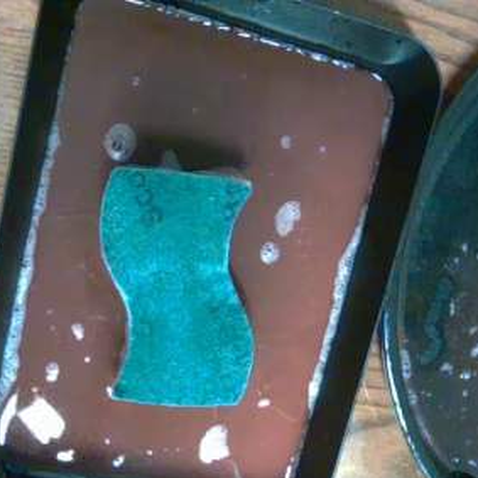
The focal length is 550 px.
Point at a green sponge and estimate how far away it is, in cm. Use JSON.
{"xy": [174, 289], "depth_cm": 27.0}
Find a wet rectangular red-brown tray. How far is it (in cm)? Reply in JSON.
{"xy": [17, 321], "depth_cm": 28.6}
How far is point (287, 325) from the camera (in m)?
0.309
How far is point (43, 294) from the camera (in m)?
0.286
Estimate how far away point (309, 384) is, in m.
0.318
